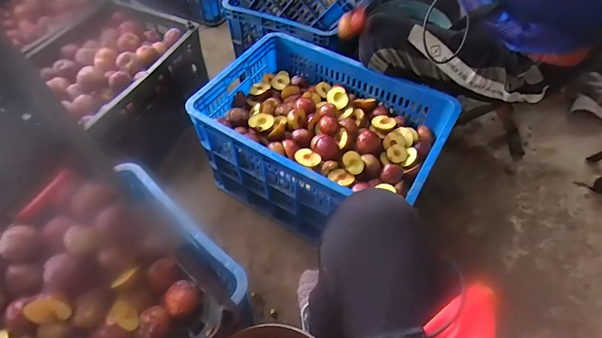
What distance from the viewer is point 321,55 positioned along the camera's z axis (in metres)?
0.93

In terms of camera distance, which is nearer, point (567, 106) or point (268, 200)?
point (268, 200)

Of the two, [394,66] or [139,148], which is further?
[139,148]

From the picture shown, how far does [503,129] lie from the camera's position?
1.14 metres

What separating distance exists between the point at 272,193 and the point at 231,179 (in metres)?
0.15

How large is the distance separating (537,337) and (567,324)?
0.258 ft

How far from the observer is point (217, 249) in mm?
604

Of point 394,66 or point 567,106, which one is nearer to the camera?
point 394,66

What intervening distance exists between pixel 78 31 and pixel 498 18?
3.586ft

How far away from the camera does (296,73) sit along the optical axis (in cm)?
101.6

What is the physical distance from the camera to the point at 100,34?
3.436 feet

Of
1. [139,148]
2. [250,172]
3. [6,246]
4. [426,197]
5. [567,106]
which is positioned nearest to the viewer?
[6,246]

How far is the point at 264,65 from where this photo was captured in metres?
1.00

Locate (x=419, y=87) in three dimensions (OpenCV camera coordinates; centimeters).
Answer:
(27.8, -19.0, 82.6)

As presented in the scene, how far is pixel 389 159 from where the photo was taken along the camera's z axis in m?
0.83

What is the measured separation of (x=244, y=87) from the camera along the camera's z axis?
942 millimetres

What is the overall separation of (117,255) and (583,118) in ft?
4.26

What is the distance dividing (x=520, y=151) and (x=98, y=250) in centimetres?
117.5

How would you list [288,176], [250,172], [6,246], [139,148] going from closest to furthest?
[6,246]
[288,176]
[250,172]
[139,148]

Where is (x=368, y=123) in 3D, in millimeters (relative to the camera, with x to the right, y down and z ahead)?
(173, -116, 900)

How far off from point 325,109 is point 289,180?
0.755 ft

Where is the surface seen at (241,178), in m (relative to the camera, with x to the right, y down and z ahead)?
(-0.152, 0.024, 0.897)

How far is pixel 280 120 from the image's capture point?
90.2cm
